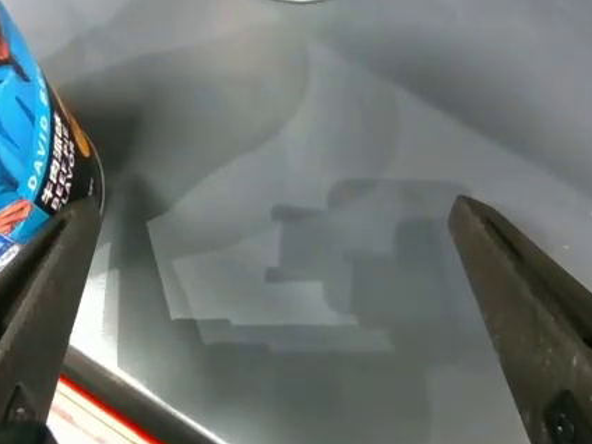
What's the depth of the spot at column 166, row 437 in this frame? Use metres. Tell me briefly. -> The camera sees the spot at column 166, row 437 at a depth of 0.133 m.
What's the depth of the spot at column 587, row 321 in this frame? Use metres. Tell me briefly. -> The camera sees the spot at column 587, row 321 at a depth of 0.091 m.
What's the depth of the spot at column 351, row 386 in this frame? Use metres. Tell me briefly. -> The camera sees the spot at column 351, row 386 at a depth of 0.148 m.
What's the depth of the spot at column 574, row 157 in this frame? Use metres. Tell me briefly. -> The camera sees the spot at column 574, row 157 at a depth of 0.191 m.
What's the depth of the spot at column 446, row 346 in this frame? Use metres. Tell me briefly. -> The camera sees the spot at column 446, row 346 at a depth of 0.159 m.
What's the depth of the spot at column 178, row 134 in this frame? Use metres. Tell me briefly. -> The camera sees the spot at column 178, row 134 at a depth of 0.165 m.
